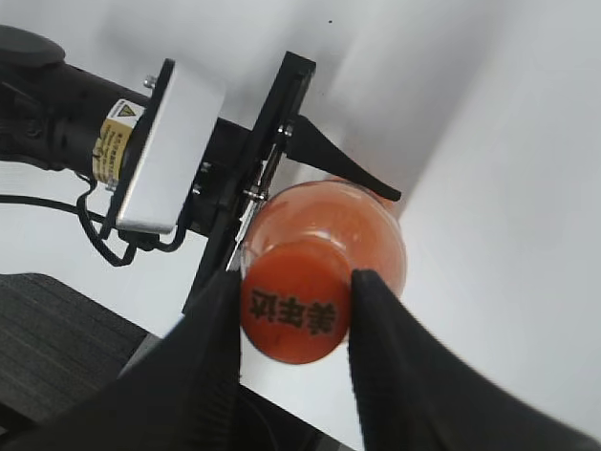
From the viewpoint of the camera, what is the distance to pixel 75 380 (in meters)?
1.308

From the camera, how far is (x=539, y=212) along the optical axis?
321 millimetres

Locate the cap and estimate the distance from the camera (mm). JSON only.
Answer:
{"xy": [295, 313], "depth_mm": 113}

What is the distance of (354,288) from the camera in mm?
107

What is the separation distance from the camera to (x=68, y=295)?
1269 mm

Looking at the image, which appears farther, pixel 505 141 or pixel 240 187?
pixel 505 141

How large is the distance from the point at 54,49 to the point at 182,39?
126mm

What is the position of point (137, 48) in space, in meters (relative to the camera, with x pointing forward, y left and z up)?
(0.371, 0.130, 0.141)

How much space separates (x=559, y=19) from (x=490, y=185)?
0.380 feet

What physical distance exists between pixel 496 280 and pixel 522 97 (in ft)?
0.415

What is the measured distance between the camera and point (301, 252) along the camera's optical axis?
115 mm

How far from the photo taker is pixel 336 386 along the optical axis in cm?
36.6

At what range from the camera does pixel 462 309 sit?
33.9 cm

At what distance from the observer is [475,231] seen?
333mm

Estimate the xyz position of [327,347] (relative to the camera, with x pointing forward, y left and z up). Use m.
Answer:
(0.114, -0.006, -0.029)

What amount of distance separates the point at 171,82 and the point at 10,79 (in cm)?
10.5

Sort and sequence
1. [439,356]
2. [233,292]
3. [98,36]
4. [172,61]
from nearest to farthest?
[439,356]
[233,292]
[172,61]
[98,36]

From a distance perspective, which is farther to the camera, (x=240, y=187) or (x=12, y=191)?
(x=12, y=191)
